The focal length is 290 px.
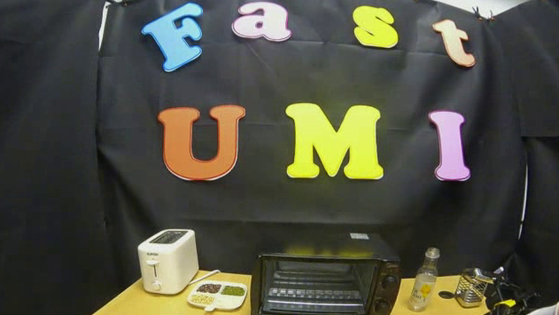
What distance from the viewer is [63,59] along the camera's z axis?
70.0 centimetres

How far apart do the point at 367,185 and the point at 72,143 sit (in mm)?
984

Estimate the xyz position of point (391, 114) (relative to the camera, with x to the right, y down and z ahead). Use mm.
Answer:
(406, -192, 969)

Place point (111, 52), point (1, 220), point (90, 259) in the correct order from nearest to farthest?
point (1, 220) → point (90, 259) → point (111, 52)

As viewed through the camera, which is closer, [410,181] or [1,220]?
[1,220]

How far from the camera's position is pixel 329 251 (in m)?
0.572

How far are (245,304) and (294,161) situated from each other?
1.745 ft

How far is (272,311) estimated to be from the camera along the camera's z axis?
0.548 meters

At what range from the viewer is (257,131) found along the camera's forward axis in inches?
37.42

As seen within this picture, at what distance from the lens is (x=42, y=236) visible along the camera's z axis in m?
0.579

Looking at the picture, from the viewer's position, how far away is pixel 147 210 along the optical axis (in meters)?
0.883

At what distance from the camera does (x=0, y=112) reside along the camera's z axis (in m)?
0.487

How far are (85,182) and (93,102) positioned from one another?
0.327m

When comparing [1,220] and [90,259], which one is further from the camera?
[90,259]

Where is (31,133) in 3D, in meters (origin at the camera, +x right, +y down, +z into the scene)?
(-0.700, -0.127, 0.590)

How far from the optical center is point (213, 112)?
94.4 centimetres

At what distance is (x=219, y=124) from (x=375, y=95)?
57.1cm

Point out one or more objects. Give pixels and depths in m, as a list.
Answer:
- open oven [323,287]: 0.630 m
